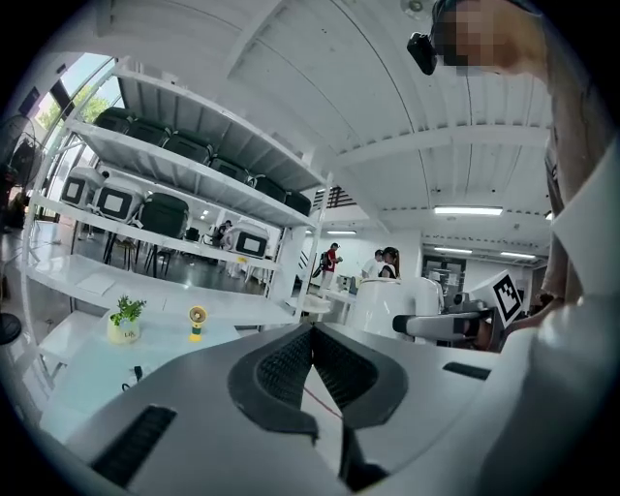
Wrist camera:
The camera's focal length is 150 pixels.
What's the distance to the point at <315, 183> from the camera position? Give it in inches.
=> 55.5 inches.
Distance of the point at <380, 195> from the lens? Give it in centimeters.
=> 298.7 centimeters.
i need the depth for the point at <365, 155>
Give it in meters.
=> 1.844 meters.
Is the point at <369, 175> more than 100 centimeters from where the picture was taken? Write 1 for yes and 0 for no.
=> 1
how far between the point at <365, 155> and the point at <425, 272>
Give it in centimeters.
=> 582.8 centimeters.
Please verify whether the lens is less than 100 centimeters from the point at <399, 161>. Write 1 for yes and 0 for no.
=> 0
